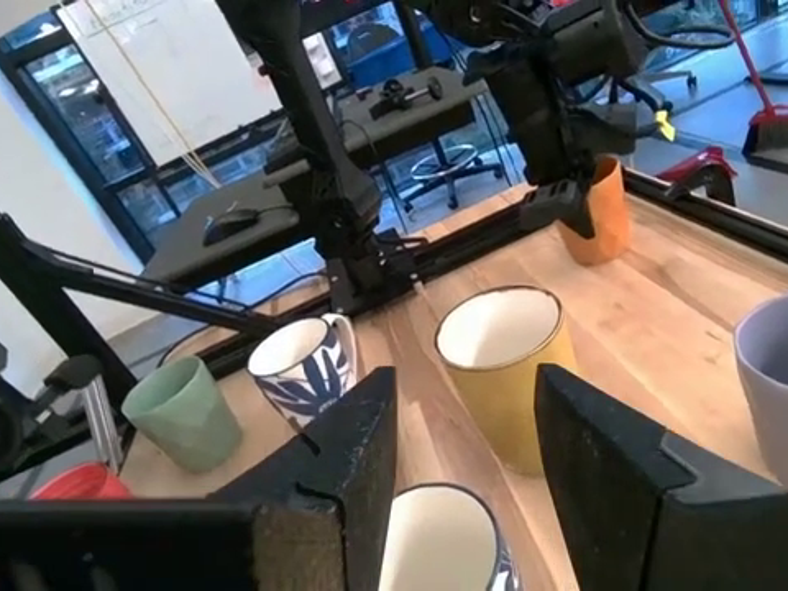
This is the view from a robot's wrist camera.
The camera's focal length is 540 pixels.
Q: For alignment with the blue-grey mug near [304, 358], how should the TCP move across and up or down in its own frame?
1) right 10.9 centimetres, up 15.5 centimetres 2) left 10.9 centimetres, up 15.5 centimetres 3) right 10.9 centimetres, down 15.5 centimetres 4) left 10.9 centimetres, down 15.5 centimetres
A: 4
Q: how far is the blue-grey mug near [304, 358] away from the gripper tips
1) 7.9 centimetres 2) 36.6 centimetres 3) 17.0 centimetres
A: 2
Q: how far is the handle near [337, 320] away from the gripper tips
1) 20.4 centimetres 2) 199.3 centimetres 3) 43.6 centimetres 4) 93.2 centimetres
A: 3
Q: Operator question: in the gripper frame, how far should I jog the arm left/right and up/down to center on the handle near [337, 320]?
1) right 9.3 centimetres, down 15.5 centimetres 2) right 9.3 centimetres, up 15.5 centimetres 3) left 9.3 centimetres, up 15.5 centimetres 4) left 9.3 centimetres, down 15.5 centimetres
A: 4
